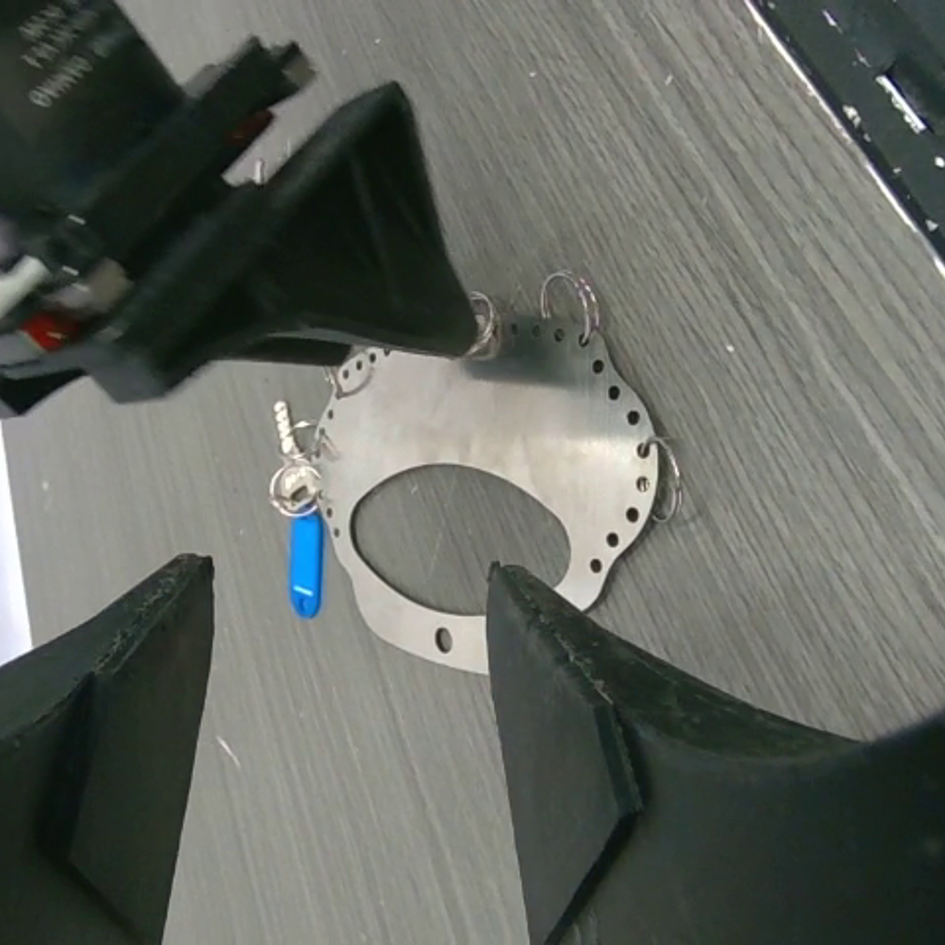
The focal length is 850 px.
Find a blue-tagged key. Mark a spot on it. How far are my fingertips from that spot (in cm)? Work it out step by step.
Where the fingertips would meet: pixel (347, 580), depth ≈ 14.9 cm
Blue-tagged key: pixel (308, 526), depth ≈ 37.2 cm
Forward = object depth - fingertip depth = 37.2 - 14.9 = 22.3 cm
Right of the fingertips ≈ -2.1 cm
Down from the fingertips ≈ 0.3 cm
Total distance = √(forward² + right² + down²) = √(22.3² + (-2.1)² + 0.3²) = 22.4 cm
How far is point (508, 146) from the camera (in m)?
0.28
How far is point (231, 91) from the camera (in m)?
0.18
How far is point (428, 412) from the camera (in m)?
0.31
